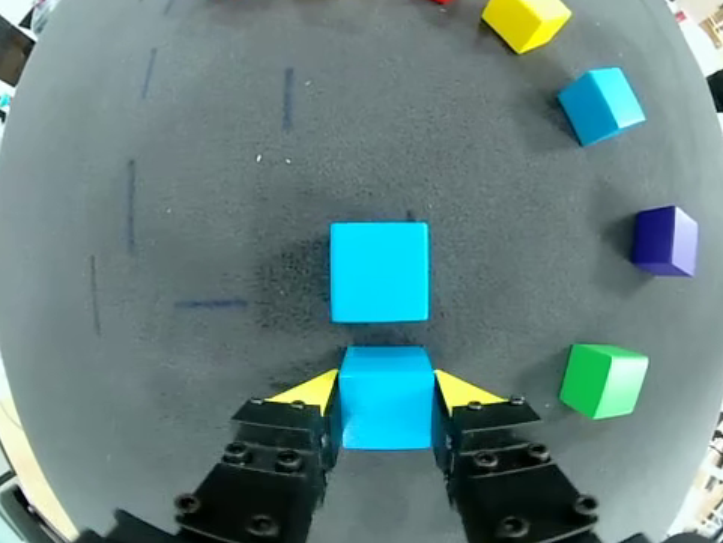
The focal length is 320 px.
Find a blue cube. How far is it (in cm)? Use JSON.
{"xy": [379, 259], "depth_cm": 9.5}
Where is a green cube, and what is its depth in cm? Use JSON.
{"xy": [603, 375], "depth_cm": 10.5}
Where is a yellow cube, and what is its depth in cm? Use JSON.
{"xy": [526, 14], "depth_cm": 10.6}
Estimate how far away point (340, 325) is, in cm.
12.3
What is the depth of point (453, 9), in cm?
13.0
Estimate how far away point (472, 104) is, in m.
0.13
